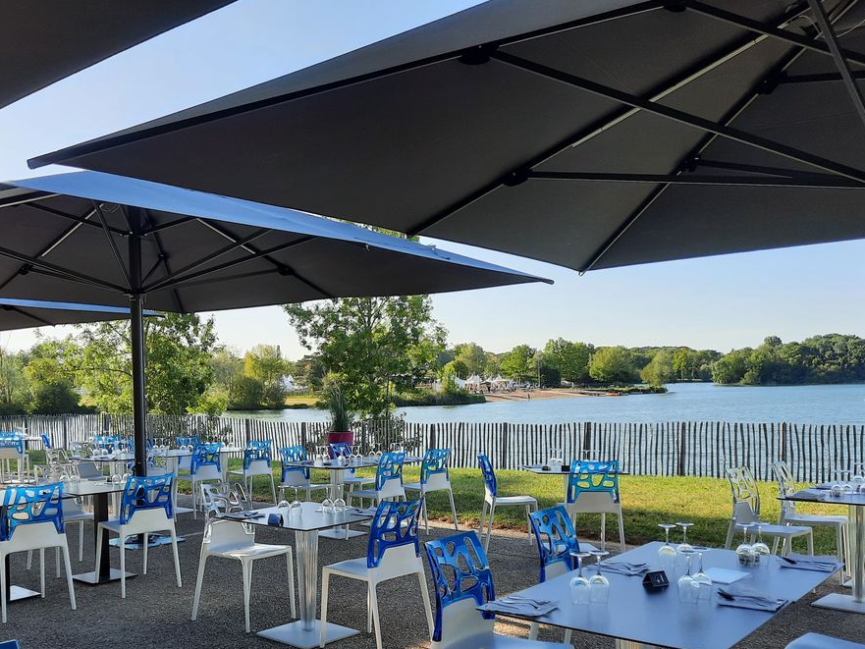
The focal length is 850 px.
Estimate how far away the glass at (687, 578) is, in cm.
296.2
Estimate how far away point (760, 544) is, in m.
3.610
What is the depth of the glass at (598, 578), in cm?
297.2
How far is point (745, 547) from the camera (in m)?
3.600
